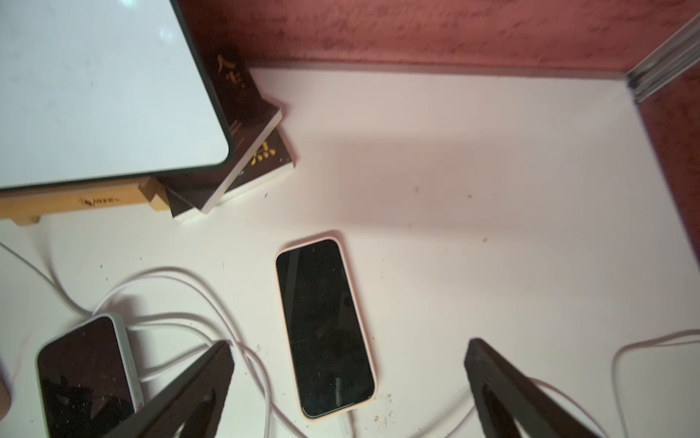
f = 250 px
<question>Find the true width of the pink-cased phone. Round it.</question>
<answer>3 inches</answer>
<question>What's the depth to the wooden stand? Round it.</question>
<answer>9 inches</answer>
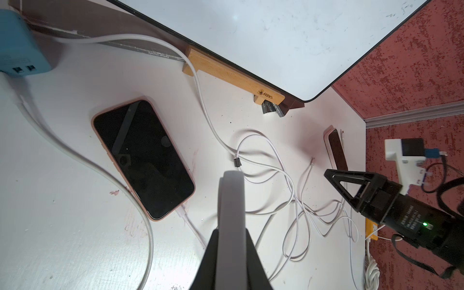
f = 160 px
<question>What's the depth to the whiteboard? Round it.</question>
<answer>9 inches</answer>
